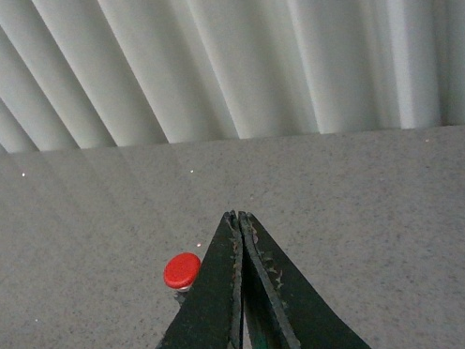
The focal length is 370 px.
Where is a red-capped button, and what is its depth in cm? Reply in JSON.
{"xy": [182, 270], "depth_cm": 33.9}
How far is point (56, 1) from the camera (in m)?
0.621
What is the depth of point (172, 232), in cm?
50.5
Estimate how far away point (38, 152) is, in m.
0.929
